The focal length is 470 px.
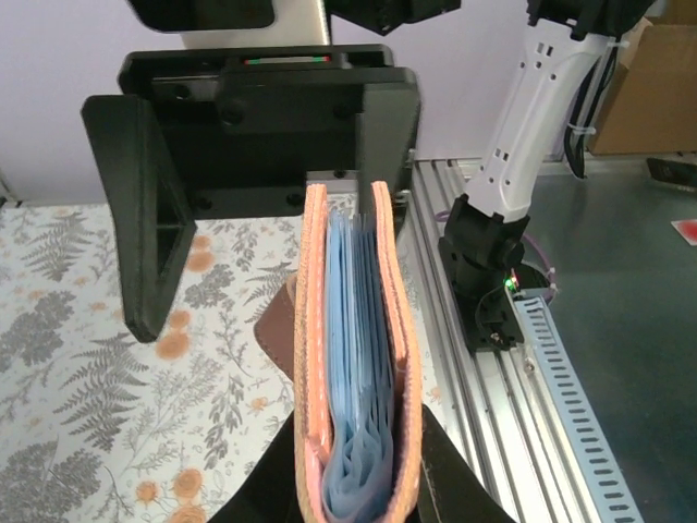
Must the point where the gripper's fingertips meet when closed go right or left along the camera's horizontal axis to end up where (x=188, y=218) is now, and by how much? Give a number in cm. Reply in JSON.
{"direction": "left", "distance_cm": 7.0}

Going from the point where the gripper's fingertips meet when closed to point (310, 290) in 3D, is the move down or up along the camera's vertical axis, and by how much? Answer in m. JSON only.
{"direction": "up", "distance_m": 0.029}

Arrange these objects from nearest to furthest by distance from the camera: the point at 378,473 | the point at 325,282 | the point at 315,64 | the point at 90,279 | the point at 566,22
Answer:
1. the point at 378,473
2. the point at 325,282
3. the point at 315,64
4. the point at 566,22
5. the point at 90,279

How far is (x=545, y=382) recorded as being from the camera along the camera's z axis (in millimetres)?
540

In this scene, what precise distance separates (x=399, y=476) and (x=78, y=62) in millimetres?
824

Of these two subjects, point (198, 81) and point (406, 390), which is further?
point (198, 81)

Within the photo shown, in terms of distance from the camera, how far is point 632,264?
0.673 meters

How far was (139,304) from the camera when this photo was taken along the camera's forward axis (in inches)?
5.58

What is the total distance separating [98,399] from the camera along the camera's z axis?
1.754 feet

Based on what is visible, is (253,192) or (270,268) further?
(270,268)

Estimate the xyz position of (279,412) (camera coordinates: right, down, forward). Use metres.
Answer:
(-0.076, 0.166, 0.522)

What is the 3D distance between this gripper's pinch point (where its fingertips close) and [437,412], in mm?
454

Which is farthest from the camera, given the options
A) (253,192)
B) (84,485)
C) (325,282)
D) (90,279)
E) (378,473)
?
(90,279)

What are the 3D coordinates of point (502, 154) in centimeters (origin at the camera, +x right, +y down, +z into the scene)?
(15.9, -11.1, 48.4)

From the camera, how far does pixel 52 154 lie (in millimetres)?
799

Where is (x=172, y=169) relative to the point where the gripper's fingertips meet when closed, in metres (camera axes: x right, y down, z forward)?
(-0.071, -0.070, 0.087)

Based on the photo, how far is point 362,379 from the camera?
0.075m

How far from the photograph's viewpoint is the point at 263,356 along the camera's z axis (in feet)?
1.883

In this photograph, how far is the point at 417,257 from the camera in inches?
27.30

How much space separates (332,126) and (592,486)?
46.4cm

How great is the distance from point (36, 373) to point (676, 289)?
83.2 centimetres

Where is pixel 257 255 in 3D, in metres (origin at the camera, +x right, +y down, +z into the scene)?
(-0.134, -0.009, 0.697)

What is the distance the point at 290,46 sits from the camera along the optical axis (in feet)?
0.580

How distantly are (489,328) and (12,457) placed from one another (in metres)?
0.546

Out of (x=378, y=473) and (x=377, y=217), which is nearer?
(x=378, y=473)

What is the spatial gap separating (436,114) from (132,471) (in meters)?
0.676

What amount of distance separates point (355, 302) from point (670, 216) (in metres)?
0.845
